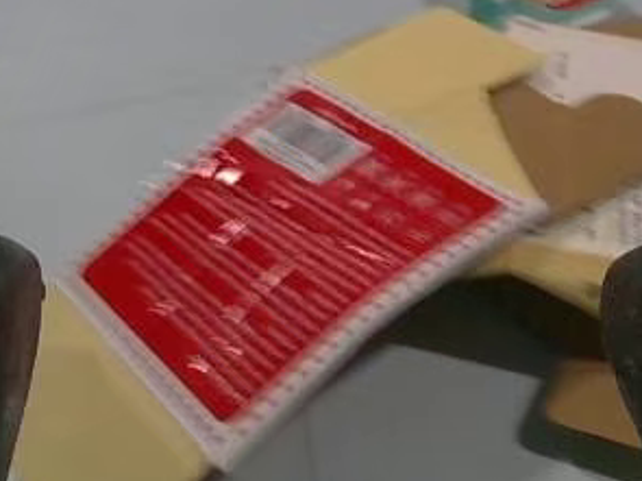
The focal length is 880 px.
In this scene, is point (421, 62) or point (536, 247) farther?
point (421, 62)

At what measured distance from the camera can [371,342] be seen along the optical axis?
218 millimetres

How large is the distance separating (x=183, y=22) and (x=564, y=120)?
201 mm

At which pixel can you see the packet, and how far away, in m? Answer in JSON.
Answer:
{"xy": [290, 233], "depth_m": 0.201}

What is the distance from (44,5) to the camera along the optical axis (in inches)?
15.87

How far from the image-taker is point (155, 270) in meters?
0.208

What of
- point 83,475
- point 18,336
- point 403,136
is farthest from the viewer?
point 403,136

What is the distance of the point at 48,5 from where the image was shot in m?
0.403

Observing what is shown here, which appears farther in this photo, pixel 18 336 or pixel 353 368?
pixel 353 368

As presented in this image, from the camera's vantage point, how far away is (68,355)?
0.202m

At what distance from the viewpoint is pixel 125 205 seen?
269 mm

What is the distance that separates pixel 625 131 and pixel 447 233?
6.6 cm

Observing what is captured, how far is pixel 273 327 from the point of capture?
0.600 feet

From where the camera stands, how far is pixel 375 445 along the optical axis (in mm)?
192

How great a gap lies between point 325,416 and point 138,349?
0.146 feet

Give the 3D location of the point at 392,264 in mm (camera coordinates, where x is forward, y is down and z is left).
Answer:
(185, 5, -15)

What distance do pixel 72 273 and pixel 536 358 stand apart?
115mm

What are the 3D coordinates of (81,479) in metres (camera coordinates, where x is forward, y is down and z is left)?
(0.180, 0.049, 0.049)
